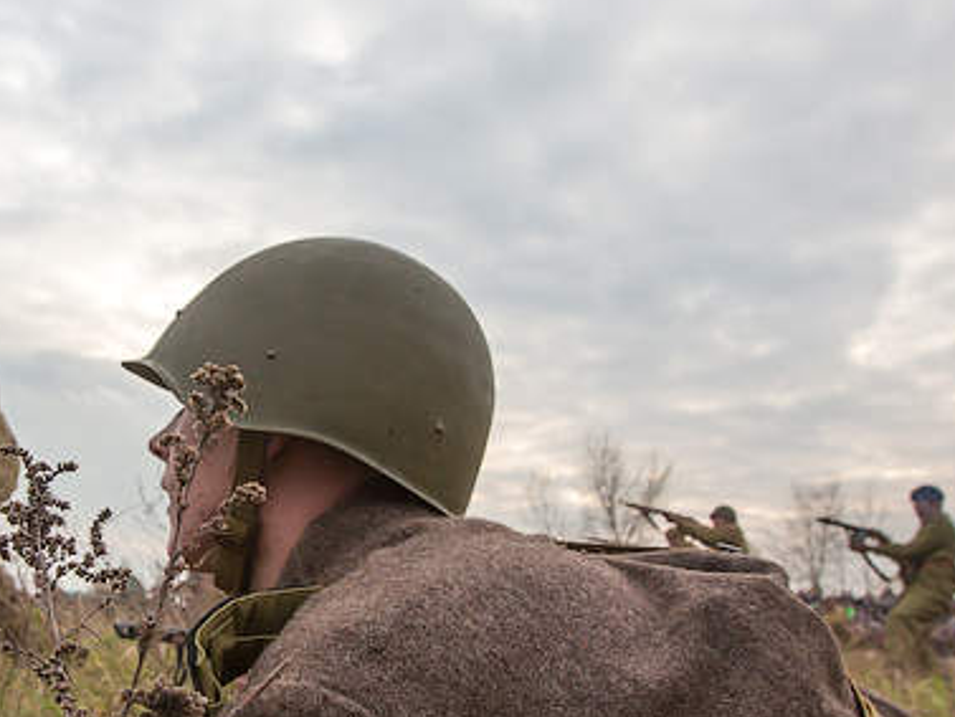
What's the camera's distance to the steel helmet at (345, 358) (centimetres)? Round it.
106
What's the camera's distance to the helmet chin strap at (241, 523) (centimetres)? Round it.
100
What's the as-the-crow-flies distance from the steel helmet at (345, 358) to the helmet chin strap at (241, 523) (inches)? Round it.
7
